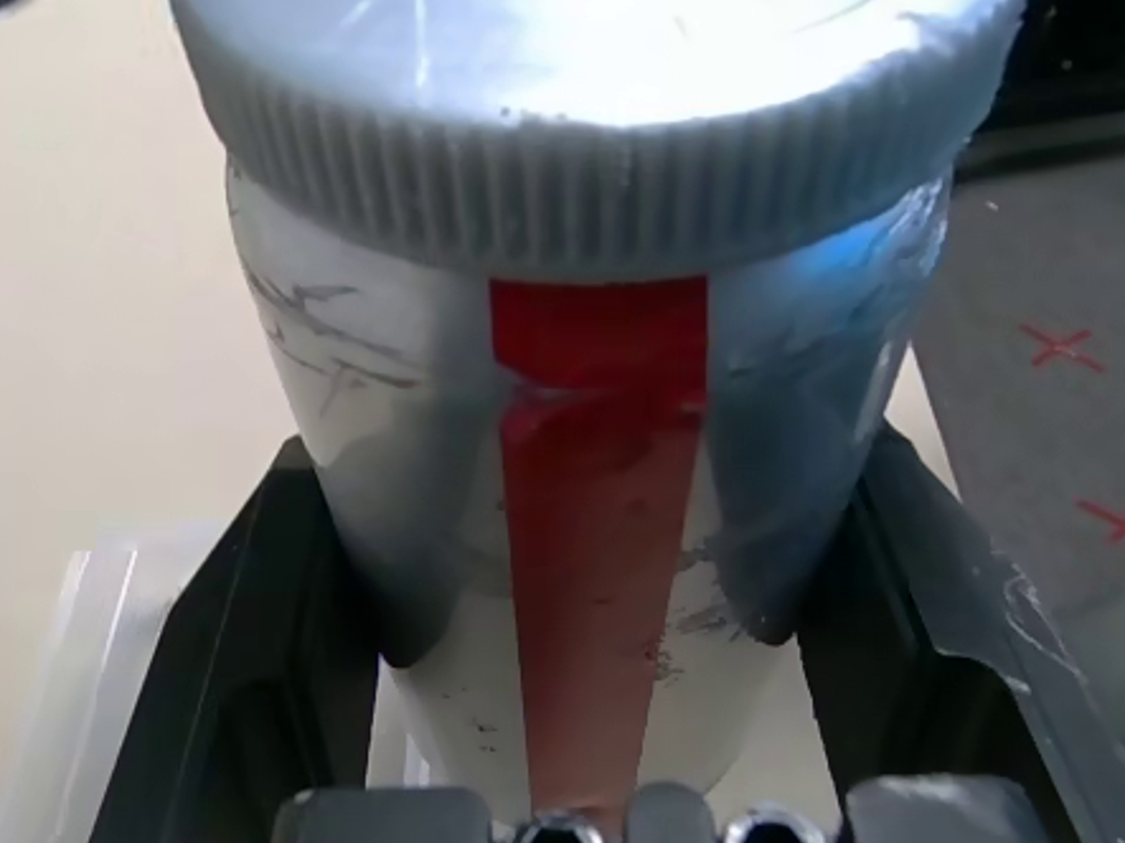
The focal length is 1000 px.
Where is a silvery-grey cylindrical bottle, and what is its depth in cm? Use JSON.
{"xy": [595, 82], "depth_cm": 5.6}
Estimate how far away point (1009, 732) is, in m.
0.082
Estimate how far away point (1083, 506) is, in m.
1.115
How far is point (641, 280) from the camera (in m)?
0.064
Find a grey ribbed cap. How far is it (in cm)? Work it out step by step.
Pixel: (521, 26)
Endpoints: (181, 30), (1014, 30)
Span in pixels = 1014 - 181 = 833 px
Physical span ≈ 5.2 cm
Depth = focal length × physical span / span in pixels = 1000 × 5.2 / 833 = 6.2 cm
